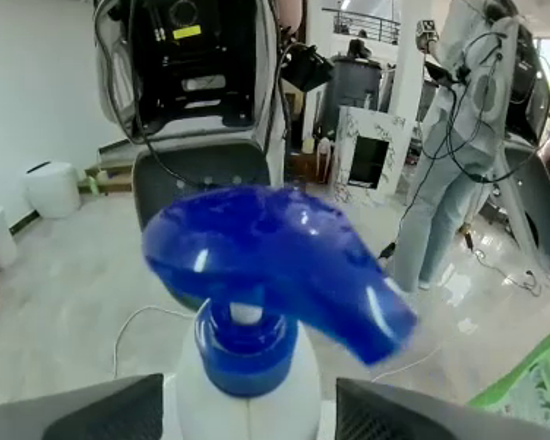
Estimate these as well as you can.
Pixel column 126, row 228 lies at roughly 1553 mm from the camera.
Of pixel column 309, row 117 and pixel column 62, row 367, the lower depth value goes to pixel column 62, row 367.
The estimated depth of pixel column 171, row 347 from the camera is 748 mm.
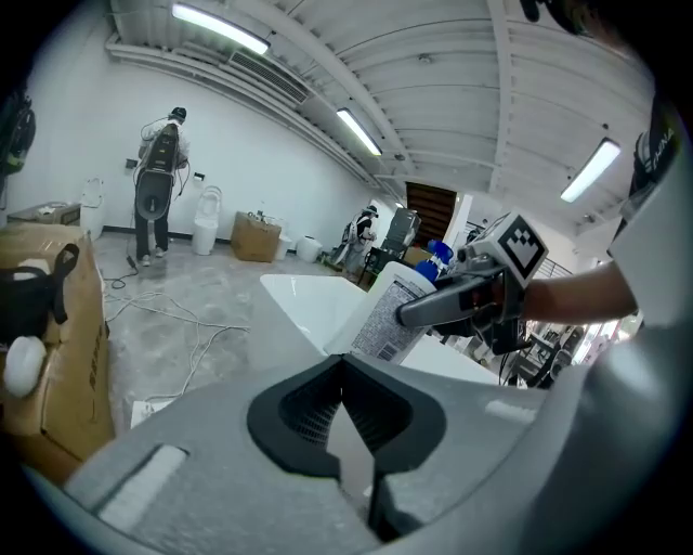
Pixel column 350, row 144 lies at roughly 3267 mm from the camera.
Of pixel column 277, row 211 and pixel column 207, row 276, the lower depth value goes to pixel column 207, row 276.
The estimated depth of pixel column 217, row 276 from the camera is 1652 mm.
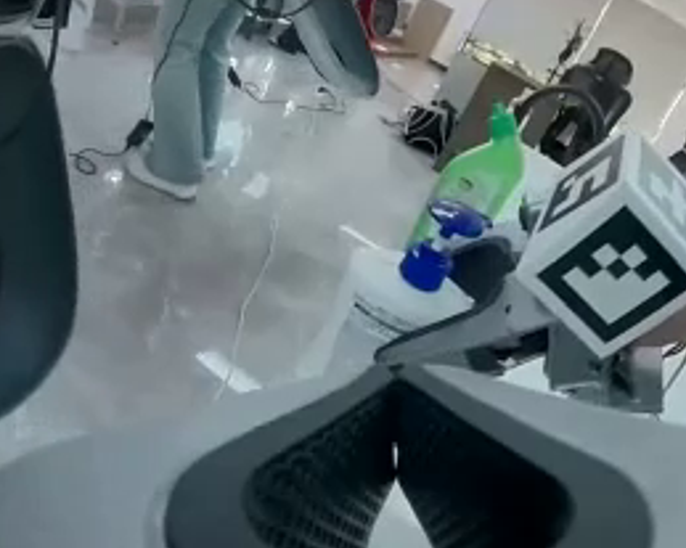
The bottle at column 425, row 268 lies at roughly 266 mm from the camera.
Of pixel column 91, row 112 and pixel column 202, row 379, the lower depth value goes to pixel column 202, row 379.
The estimated depth of pixel column 515, row 80 from the camera is 2081 mm.
